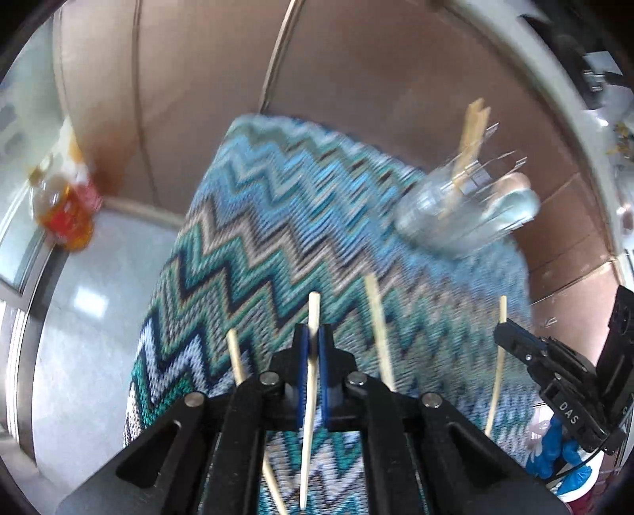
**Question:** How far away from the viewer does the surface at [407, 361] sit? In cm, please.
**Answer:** About 22.4 centimeters.

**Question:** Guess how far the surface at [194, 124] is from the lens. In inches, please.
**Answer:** About 13.5 inches.

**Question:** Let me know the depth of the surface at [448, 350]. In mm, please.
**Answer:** About 245 millimeters.

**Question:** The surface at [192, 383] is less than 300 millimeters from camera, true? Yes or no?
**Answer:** Yes.

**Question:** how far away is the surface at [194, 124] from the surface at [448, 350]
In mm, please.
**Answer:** About 524 millimeters.

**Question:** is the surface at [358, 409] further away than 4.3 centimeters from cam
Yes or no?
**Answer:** Yes.

